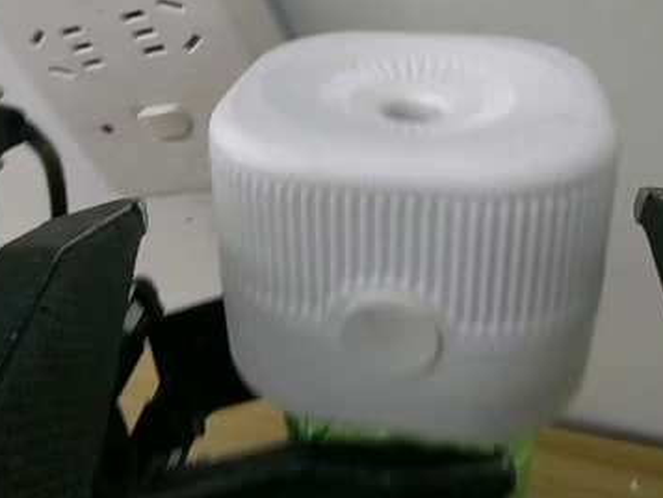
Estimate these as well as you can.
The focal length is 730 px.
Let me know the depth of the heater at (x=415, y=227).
8.8 cm.

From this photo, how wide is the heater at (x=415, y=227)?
5.3 cm.

